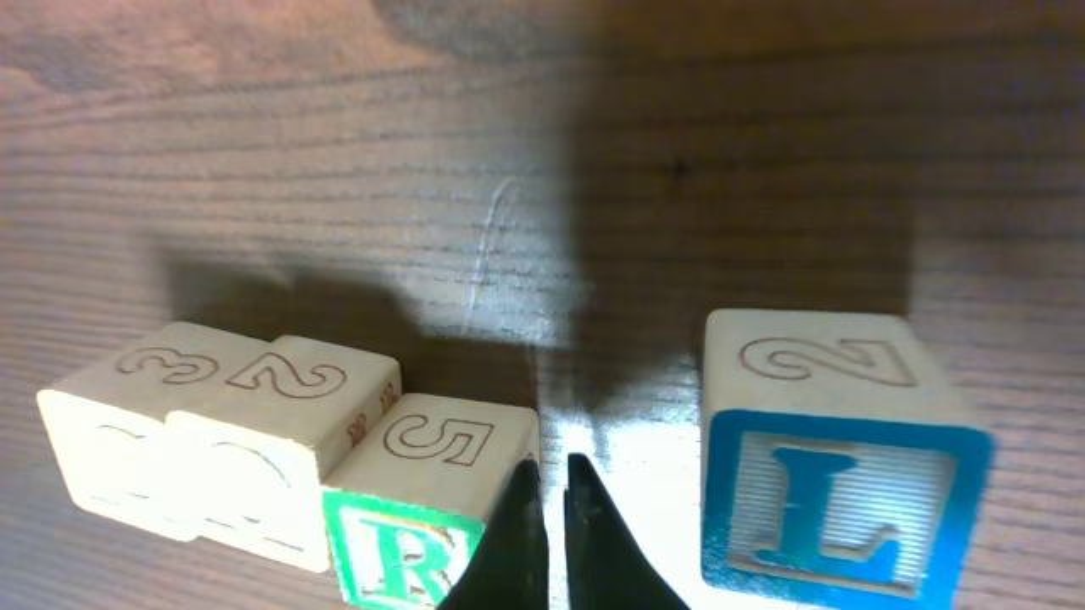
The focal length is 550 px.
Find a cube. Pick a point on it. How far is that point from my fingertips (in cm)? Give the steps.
Where the fingertips would meet: pixel (536, 504), depth ~ 9.5 cm
Cube: pixel (311, 392), depth ~ 10.1 cm
Ahead = object depth - fingertip depth = 10.1 - 9.5 = 0.6 cm
Right of the fingertips ~ -4.1 cm
Down from the fingertips ~ -1.8 cm
Total distance = sqrt(ahead**2 + right**2 + down**2) = sqrt(0.6**2 + (-4.1)**2 + (-1.8)**2) = 4.5 cm
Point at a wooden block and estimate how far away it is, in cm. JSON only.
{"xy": [845, 441], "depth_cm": 6.3}
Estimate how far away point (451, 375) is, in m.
0.112
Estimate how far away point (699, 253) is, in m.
0.089
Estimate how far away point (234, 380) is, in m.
0.104
